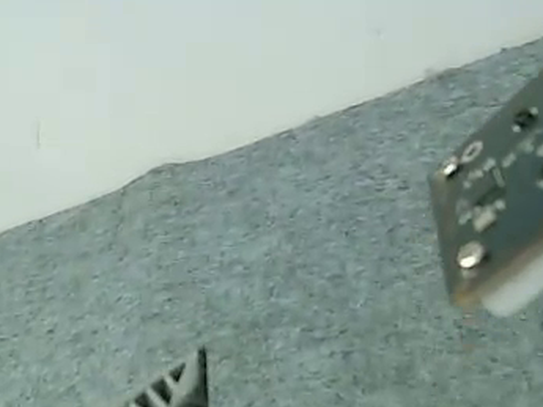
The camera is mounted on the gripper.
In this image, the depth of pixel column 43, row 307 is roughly 38 cm.
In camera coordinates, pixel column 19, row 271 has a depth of 42 cm.
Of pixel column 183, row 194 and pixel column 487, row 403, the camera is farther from pixel column 183, row 194.
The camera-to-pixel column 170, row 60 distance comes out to 43 cm.
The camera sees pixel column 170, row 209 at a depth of 42 cm.
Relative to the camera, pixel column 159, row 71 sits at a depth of 43 cm.
